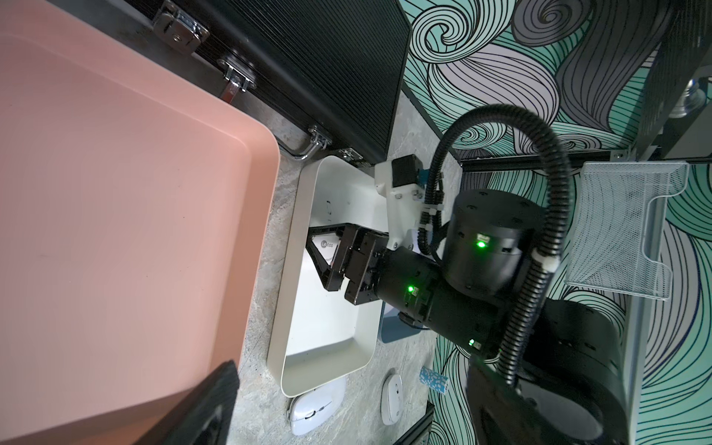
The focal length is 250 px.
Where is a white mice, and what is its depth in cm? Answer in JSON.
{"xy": [317, 404], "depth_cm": 34.6}
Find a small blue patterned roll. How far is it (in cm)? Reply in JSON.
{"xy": [434, 381], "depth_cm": 64.7}
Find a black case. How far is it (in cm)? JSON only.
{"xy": [325, 51], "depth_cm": 24.8}
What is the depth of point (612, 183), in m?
0.566
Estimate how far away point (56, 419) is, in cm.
17.6
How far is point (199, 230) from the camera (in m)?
0.234
